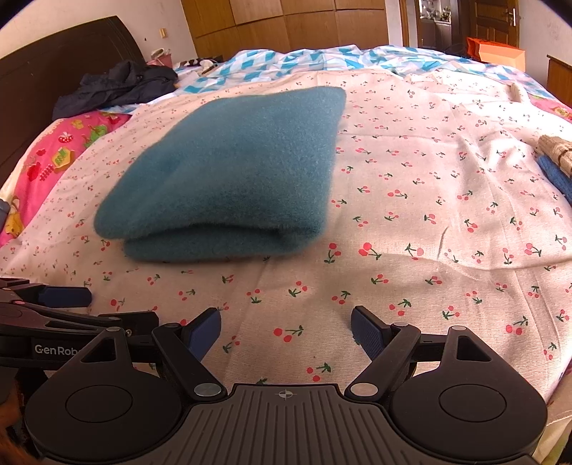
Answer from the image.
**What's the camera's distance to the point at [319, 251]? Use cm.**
20.7 centimetres

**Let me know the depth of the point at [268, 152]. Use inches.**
7.7 inches

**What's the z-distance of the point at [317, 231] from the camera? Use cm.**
17.0 centimetres

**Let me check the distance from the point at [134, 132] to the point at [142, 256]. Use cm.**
46.3 centimetres

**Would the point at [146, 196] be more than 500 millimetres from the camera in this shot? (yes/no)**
no

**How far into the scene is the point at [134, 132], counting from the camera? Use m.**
0.510 metres

